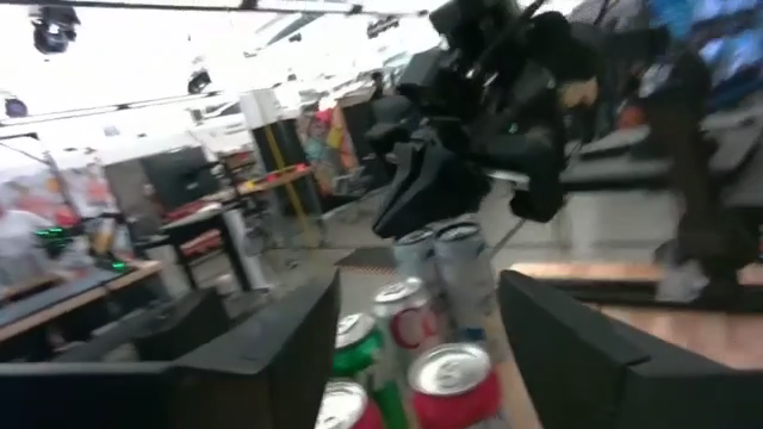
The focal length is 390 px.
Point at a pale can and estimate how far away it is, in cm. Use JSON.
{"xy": [414, 244], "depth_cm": 43.5}
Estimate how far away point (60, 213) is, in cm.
352.9
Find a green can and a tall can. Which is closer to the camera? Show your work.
Green can: at (361, 361), depth ≈ 32.8 cm
Tall can: at (451, 375), depth ≈ 25.5 cm
Depths: 25.5 < 32.8
Answer: tall can
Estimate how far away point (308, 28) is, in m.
5.061
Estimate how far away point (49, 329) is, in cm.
241.4
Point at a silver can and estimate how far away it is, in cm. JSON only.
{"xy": [403, 314], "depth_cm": 38.0}
